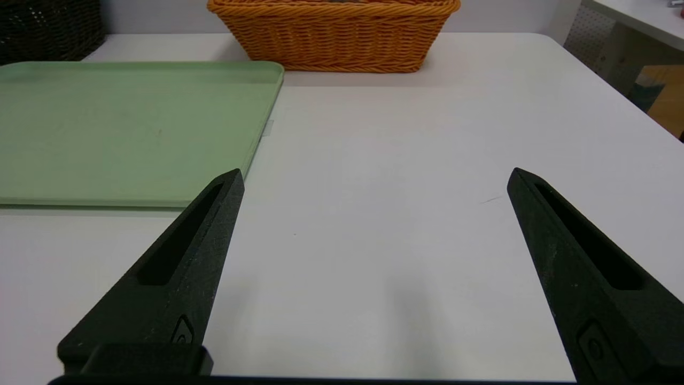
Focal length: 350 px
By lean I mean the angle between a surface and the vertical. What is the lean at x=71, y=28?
10°

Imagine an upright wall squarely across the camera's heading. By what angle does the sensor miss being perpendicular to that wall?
48°

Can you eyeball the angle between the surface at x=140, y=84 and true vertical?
89°

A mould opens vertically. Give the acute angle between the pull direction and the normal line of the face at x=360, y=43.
69°

